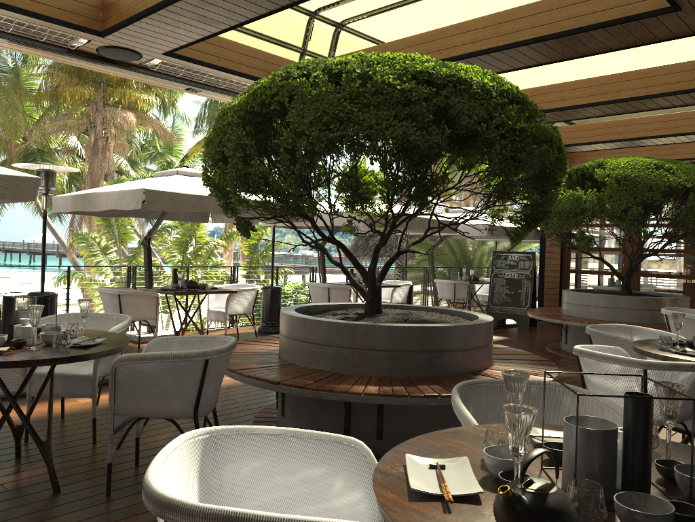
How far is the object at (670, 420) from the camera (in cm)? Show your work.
Edges: (657, 381), (669, 459)
Actual size ≈ 21.8 cm
Size in the image = √((669 - 657)² + (459 - 381)²) = 79 px
Focal length ≈ 600 px
Depth = focal length · actual size / size in the image = 600 · 21.8 / 79 = 165.6 cm
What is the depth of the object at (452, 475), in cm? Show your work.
Edges: (407, 475), (475, 478)
Actual size ≈ 16.9 cm
Size in the image = √((475 - 407)² + (478 - 475)²) = 68 px
Depth = focal length · actual size / size in the image = 600 · 16.9 / 68 = 149.1 cm
